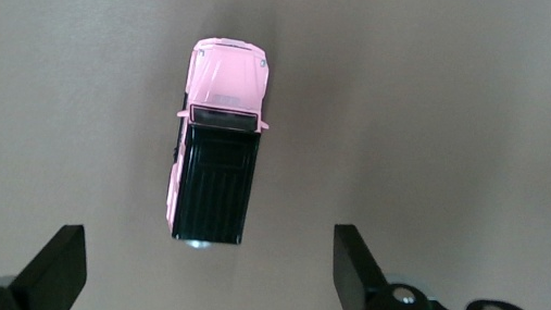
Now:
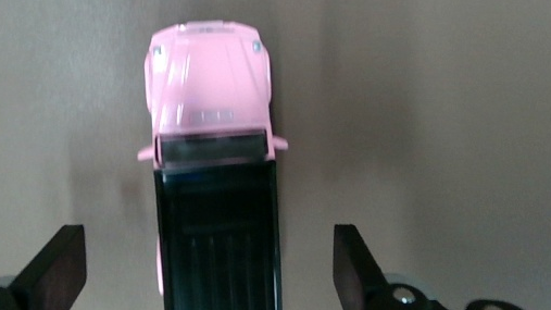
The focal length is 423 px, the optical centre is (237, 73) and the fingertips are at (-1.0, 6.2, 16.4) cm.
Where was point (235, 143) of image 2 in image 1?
[237, 118]
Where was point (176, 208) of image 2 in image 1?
[197, 149]
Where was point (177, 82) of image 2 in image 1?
[210, 75]
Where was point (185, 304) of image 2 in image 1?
[189, 206]
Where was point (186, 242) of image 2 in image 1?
[198, 170]
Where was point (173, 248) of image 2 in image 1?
[189, 172]
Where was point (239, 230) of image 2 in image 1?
[231, 170]
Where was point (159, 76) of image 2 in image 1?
[199, 68]
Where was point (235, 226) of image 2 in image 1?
[229, 167]
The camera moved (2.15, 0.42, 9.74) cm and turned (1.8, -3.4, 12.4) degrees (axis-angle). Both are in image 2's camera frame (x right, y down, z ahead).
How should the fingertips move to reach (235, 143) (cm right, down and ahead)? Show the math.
Same point in image 1: (237, 118)
Lens distortion: small
With the camera's turn undone = (237, 118) rotated by (-1.8, 3.4, -12.4) degrees = (273, 128)
Disparity in x = 273 - 235 = 38 px
Pixels from centre = 273 - 237 = 36 px
Depth = (focal length · move right - pixels from centre · move ahead) / disparity = (423 · 2.15 - 36 · 9.74) / 38 = (909.45 - 350.64) / 38 = 558.81 / 38 = 14.7 cm
Right of the camera = (x - centre x) · depth / focal length = (235 - 237) · 14.7 / 423 = -0.1 cm
Down from the camera = (y - centre y) · depth / focal length = (143 - 73) · 14.7 / 423 = 2.4 cm
From the fingertips = (right, down, depth) - fingertips = (-0.1, 2.4, 14.7) - (-1.0, 6.2, 16.4) = (0.9, -3.8, -1.7) cm
Between the fingers? no
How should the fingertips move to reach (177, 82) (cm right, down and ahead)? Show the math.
Same point in image 1: (210, 75)
Lens distortion: small
With the camera's turn undone = (210, 75) rotated by (-1.8, 3.4, -12.4) degrees = (237, 91)
Disparity in x = 237 - 177 = 60 px
Pixels from centre = 237 - 237 = 0 px
Depth = (focal length · move right - pixels from centre · move ahead) / disparity = (423 · 2.15 - 0 · 9.74) / 60 = (909.45 - 0) / 60 = 909.45 / 60 = 15.2 cm
Right of the camera = (x - centre x) · depth / focal length = (177 - 237) · 15.2 / 423 = -2.2 cm
Down from the camera = (y - centre y) · depth / focal length = (82 - 73) · 15.2 / 423 = 0.3 cm
From the fingertips = (right, down, depth) - fingertips = (-2.2, 0.3, 15.2) - (-1.0, 6.2, 16.4) = (-1.2, -5.9, -1.2) cm
Between the fingers? no
